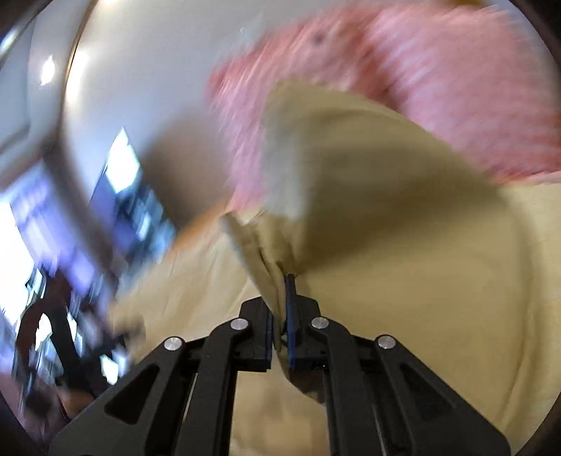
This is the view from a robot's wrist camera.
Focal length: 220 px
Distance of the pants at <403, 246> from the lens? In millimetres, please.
Estimated at 127 millimetres.
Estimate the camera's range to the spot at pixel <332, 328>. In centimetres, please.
That's 7.1 centimetres.
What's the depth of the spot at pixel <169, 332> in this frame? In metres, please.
It's about 0.259 metres away.
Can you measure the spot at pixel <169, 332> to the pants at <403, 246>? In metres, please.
Roughly 0.311 metres.
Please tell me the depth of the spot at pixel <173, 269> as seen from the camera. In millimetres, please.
Its depth is about 448 millimetres.
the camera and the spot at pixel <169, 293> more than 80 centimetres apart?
No.
